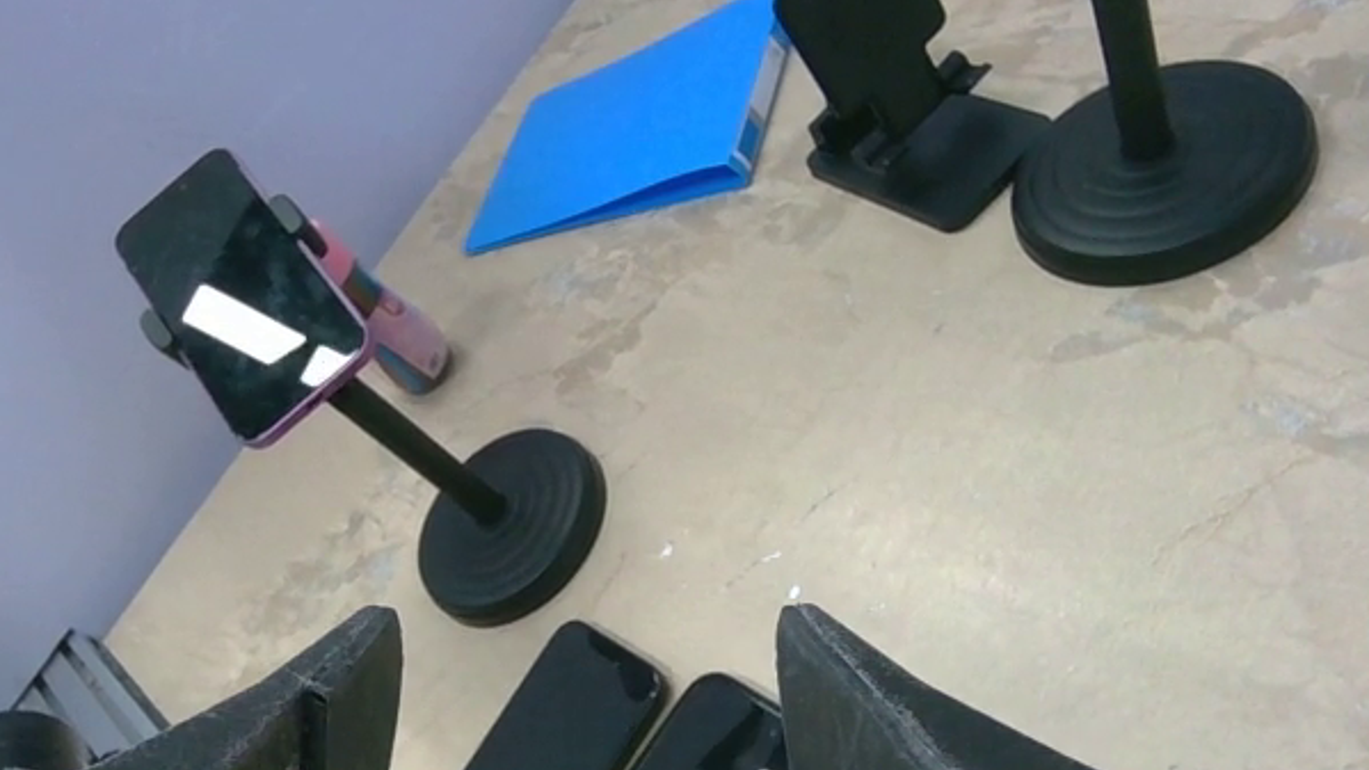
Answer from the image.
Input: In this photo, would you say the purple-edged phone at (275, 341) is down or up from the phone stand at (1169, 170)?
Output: down
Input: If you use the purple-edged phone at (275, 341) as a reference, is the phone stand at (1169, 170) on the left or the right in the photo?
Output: right
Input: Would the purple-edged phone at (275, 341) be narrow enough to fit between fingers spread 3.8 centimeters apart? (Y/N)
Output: N
